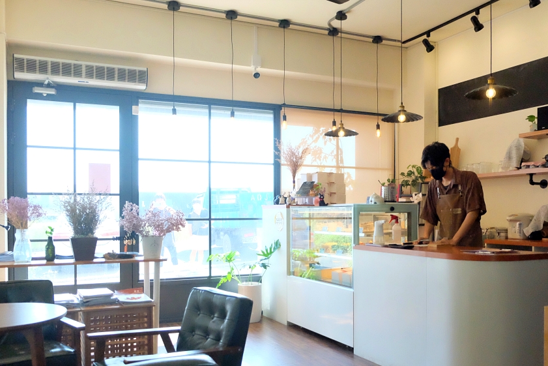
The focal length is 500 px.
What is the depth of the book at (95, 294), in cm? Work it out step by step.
Opposite edges: (76, 295), (113, 292)
Real size: about 28.1 cm
Size in pixels = sqrt((113 - 76)^2 + (295 - 292)^2) = 37 px
Distance from the camera = focal length * real size / size in pixels = 500 * 28.1 / 37 = 379.7 cm
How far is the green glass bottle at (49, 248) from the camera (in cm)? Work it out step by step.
Opposite edges: (50, 236), (50, 261)
Real size: about 18.7 cm
Size in pixels = 261 - 236 = 25 px
Distance from the camera = focal length * real size / size in pixels = 500 * 18.7 / 25 = 374.0 cm
